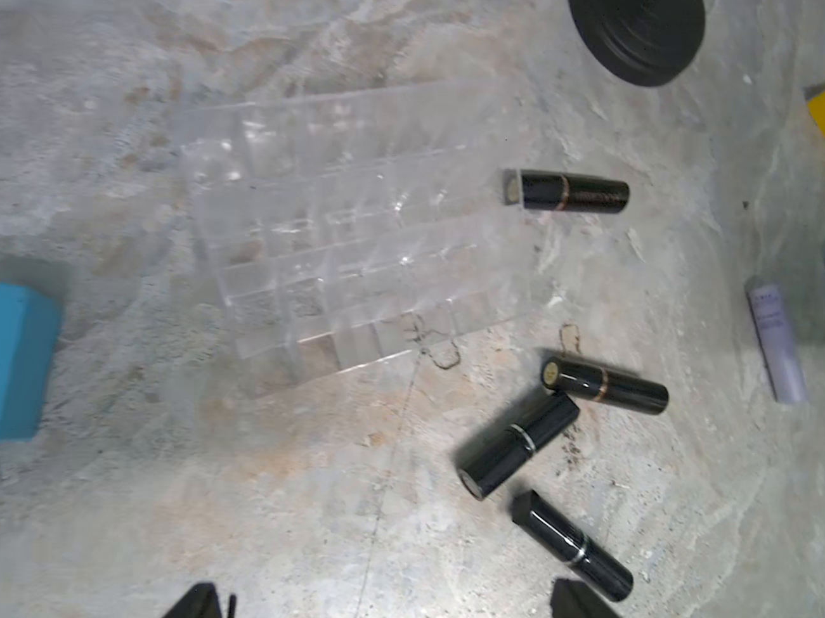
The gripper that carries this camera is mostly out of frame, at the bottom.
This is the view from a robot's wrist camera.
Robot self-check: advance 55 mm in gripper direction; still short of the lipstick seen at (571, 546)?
yes
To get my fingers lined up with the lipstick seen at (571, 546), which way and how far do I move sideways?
Should be 99 mm right.
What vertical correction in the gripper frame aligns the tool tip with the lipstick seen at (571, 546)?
Shift 101 mm down.
